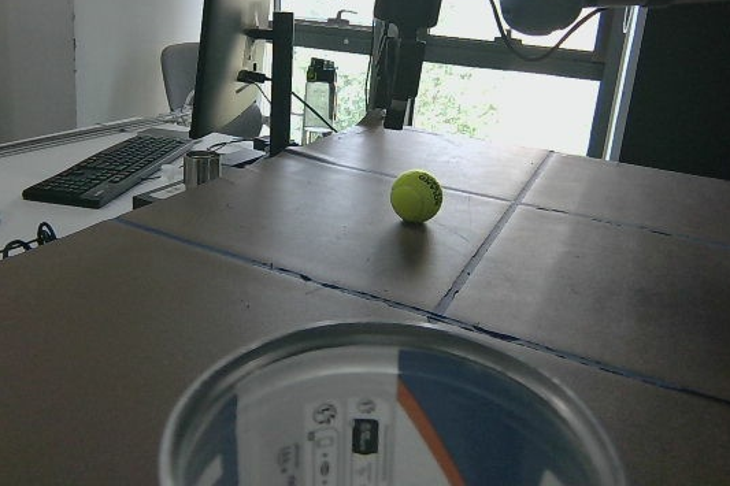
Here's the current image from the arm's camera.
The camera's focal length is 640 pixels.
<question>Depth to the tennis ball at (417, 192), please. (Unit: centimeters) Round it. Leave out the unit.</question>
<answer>80</answer>
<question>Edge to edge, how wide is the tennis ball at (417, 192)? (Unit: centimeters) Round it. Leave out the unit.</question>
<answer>6</answer>
